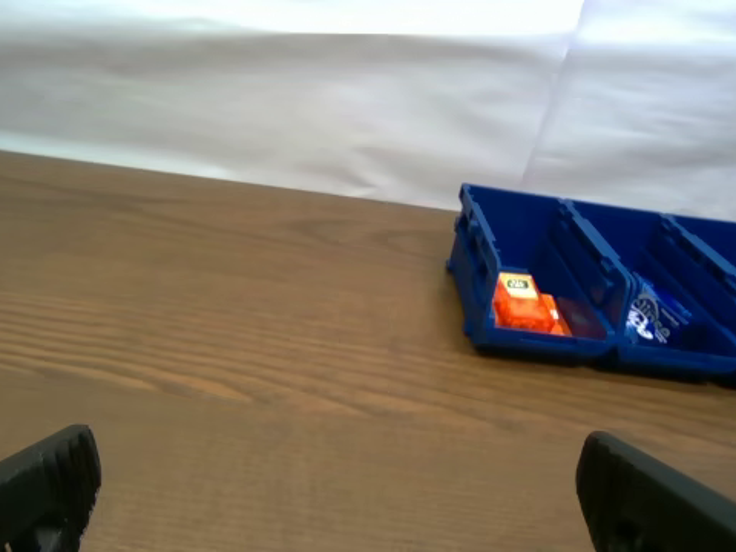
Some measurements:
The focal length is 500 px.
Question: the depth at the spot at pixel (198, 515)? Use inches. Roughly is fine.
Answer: roughly 10 inches

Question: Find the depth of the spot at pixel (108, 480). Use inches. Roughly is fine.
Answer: roughly 10 inches

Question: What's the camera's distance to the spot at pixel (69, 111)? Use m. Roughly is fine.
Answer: roughly 0.56 metres

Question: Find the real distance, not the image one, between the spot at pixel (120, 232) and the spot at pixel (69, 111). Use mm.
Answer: roughly 207 millimetres

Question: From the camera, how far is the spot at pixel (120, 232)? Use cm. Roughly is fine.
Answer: roughly 47 centimetres

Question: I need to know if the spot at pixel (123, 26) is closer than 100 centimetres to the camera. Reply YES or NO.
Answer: YES

